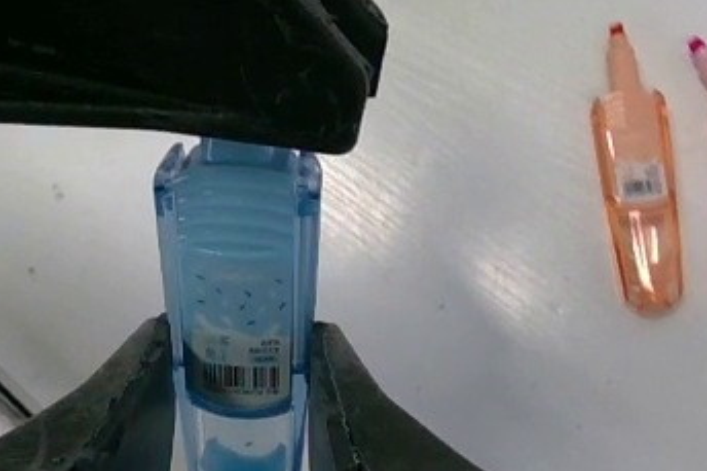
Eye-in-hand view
The estimated depth of the orange highlighter from the camera is 303 millimetres.
Measured end to end, the orange highlighter is approximately 114 millimetres.
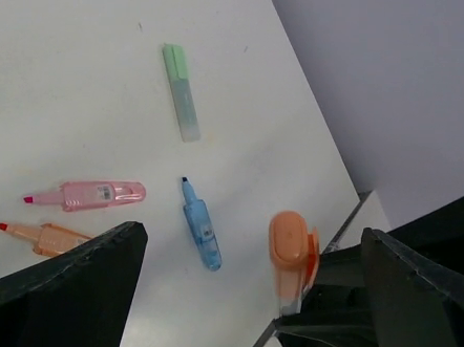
The estimated depth of the pink highlighter from the camera is 372 millimetres.
Measured end to end, the pink highlighter is approximately 108 millimetres.
